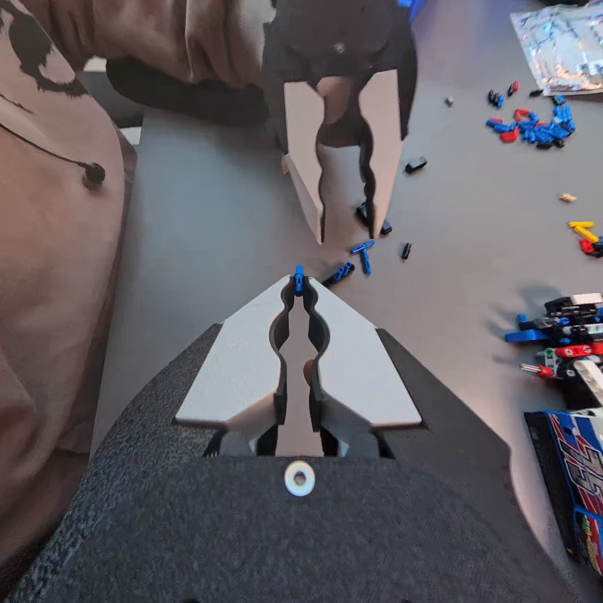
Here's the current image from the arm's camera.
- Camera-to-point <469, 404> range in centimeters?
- Somewhere near 20.7 centimeters.
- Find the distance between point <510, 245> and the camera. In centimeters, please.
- Roughly 25.3 centimeters from the viewpoint.
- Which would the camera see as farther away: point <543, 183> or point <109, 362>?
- It's point <543, 183>.
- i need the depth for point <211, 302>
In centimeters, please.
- Approximately 21.7 centimeters.
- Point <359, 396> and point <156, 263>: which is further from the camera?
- Point <156, 263> is more distant.
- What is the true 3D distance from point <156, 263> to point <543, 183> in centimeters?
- Estimated: 40.9 centimeters.
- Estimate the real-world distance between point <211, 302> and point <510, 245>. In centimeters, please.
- Somewhere around 29.4 centimeters.
